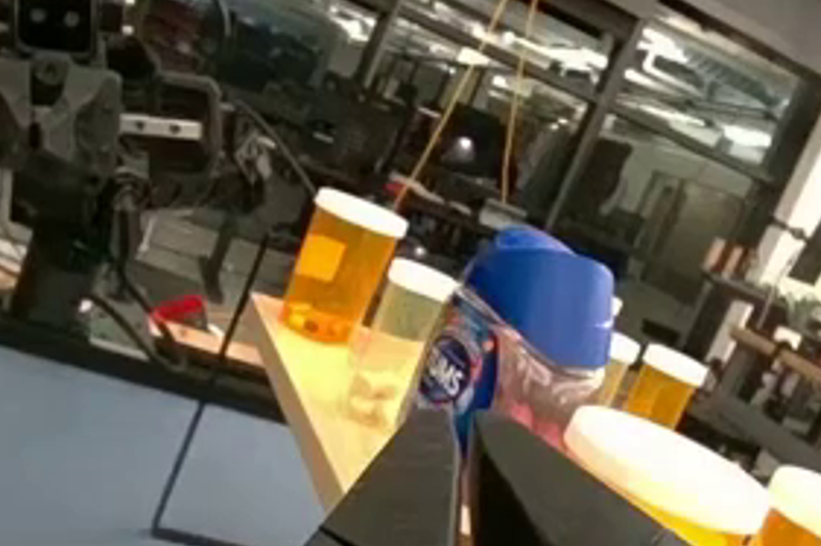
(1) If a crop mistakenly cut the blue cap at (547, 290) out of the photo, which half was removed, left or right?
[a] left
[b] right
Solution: [b]
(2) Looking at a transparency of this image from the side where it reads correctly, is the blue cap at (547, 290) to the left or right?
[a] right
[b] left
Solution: [a]
